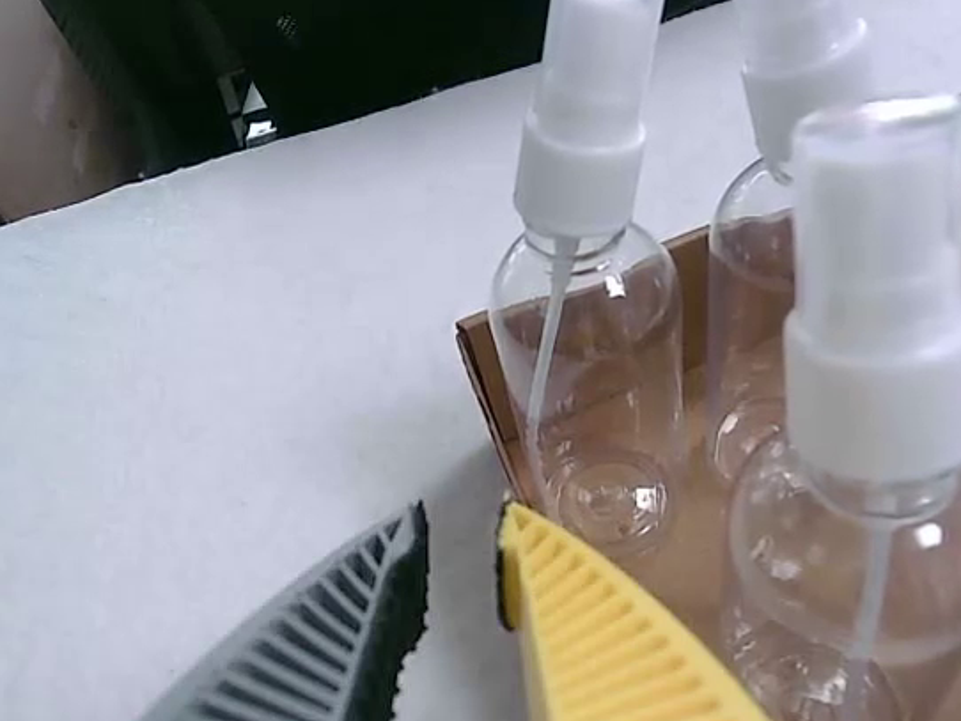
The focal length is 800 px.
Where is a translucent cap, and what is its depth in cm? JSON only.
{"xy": [885, 337], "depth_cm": 9.1}
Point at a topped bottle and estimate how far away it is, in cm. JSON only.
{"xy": [807, 48], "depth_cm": 13.8}
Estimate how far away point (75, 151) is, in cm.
103.0
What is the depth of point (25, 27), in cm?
100.1
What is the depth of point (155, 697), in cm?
22.3
